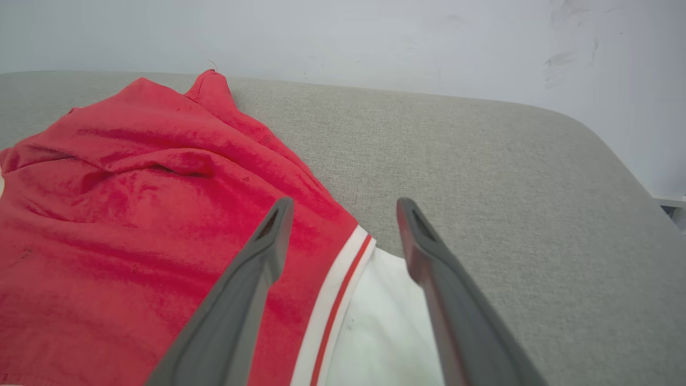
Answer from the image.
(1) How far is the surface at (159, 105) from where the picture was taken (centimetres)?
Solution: Around 26.7 cm.
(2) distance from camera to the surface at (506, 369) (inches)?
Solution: Around 2.0 in.
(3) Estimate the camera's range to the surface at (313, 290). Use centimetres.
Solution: Around 16.4 cm.
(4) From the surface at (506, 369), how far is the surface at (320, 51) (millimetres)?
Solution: Around 567 mm.
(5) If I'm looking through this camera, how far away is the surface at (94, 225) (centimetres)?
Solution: Around 18.3 cm.
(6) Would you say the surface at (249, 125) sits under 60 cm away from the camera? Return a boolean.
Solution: True
